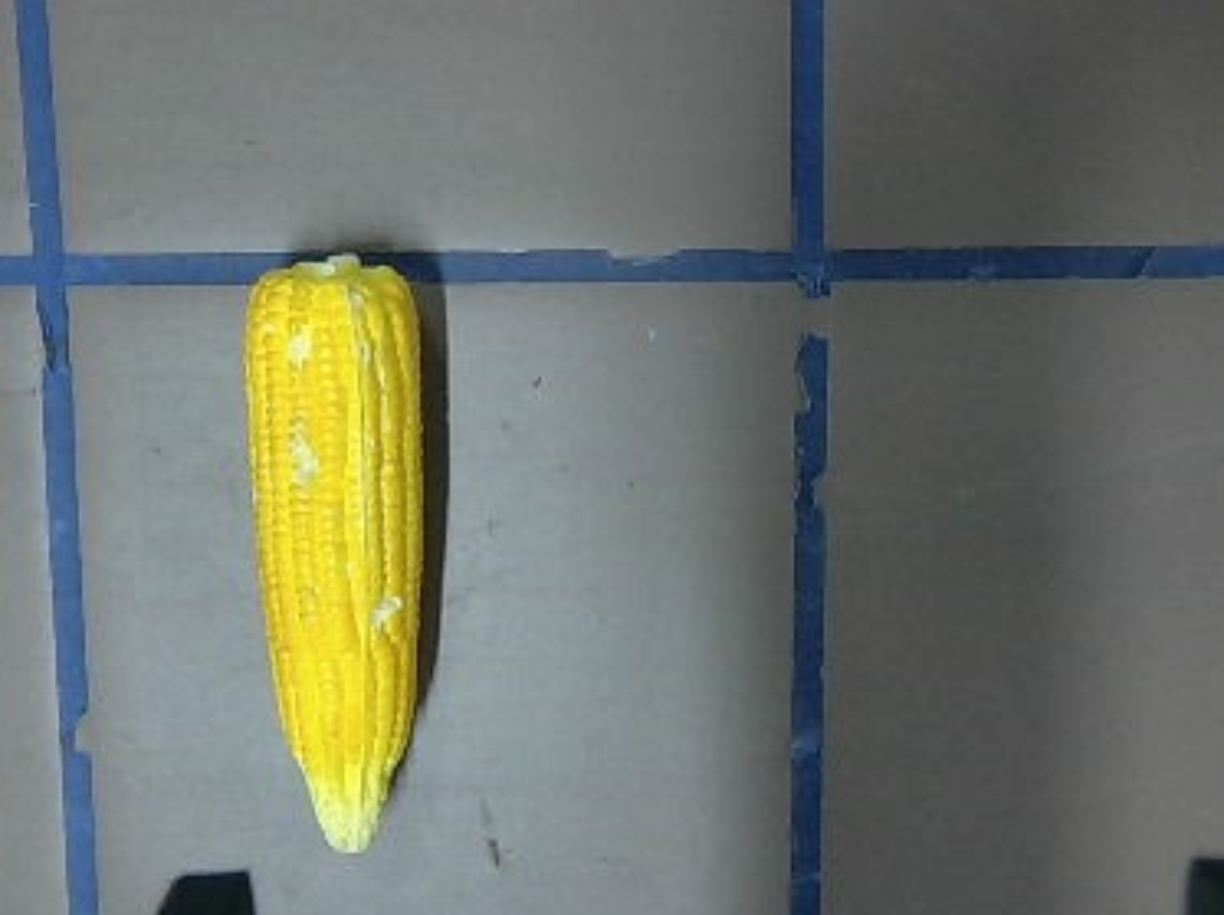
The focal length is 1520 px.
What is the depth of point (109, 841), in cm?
50.8
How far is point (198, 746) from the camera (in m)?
0.502
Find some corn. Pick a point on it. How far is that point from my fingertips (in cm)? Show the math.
Where the fingertips would meet: at (707, 901), depth ~ 16.0 cm
Corn: at (329, 326), depth ~ 43.3 cm
Forward = object depth - fingertip depth = 43.3 - 16.0 = 27.3 cm
Right of the fingertips ~ -8.8 cm
Down from the fingertips ~ -6.5 cm
Distance = sqrt(forward**2 + right**2 + down**2) = sqrt(27.3**2 + (-8.8)**2 + (-6.5)**2) = 29.4 cm
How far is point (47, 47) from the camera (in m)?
0.470
